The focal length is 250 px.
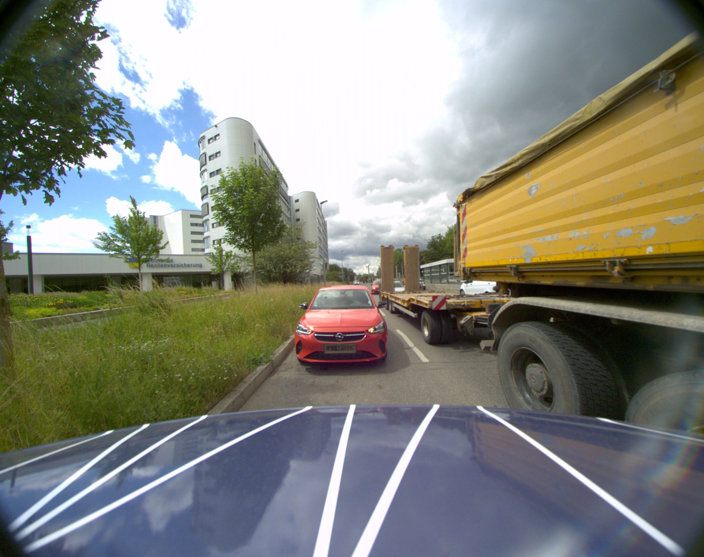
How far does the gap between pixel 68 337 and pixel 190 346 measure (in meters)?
3.40

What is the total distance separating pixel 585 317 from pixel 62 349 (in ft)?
26.5

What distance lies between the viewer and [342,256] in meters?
56.5

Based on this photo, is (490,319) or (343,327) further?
(343,327)

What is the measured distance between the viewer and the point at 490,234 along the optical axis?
2.74 metres

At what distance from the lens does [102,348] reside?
4.70 m

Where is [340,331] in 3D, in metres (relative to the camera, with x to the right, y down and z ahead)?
(-0.22, 0.84, 4.19)

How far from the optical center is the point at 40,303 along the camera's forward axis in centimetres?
1221

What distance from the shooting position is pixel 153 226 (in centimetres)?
1653

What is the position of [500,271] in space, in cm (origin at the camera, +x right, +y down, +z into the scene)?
(152, -11, 255)

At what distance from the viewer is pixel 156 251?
1593 cm

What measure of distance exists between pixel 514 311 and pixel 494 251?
2.66ft

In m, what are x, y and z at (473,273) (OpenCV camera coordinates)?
(1.54, -0.10, 3.15)

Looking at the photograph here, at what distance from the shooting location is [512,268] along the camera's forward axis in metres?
2.37

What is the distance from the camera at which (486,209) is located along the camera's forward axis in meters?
2.82

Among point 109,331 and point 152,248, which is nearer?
point 109,331

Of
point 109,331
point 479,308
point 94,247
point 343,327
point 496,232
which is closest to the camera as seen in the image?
point 496,232

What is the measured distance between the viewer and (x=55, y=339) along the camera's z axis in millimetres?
4981

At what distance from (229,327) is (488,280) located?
5.48m

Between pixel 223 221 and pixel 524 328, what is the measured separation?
11336 mm

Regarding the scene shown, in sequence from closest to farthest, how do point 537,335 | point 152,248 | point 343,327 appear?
point 537,335 < point 343,327 < point 152,248

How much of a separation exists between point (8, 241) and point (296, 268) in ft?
50.0

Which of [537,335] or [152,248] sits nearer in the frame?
[537,335]
